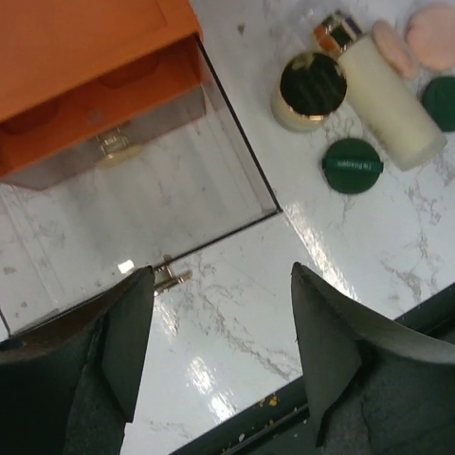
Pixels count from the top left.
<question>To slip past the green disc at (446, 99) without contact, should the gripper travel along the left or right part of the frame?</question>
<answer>left</answer>
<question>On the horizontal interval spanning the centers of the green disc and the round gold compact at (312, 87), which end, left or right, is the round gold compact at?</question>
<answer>left</answer>
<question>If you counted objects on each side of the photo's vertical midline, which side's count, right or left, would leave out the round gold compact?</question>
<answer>left</answer>
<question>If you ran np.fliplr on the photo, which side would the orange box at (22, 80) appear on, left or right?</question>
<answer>right</answer>
